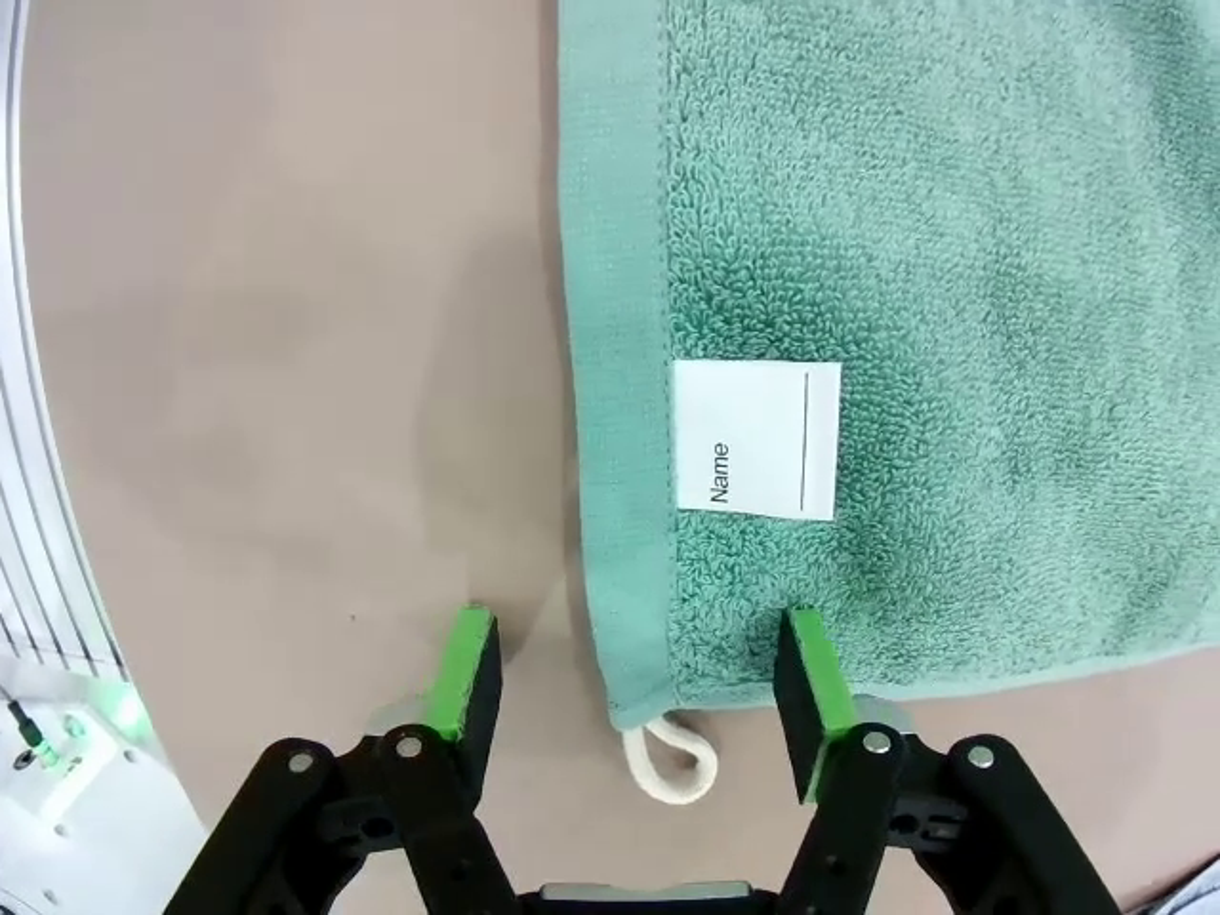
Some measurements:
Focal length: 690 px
Does the width of the white label located at (755, 424) fall short of 0.7 inches?
no

Look at the green towel located at (955, 201): is the white label located at (755, 424) to its left or its right in the photo?
left

Say whether the white label located at (755, 424) appears up or down from the green towel located at (955, 201) in the image.
down

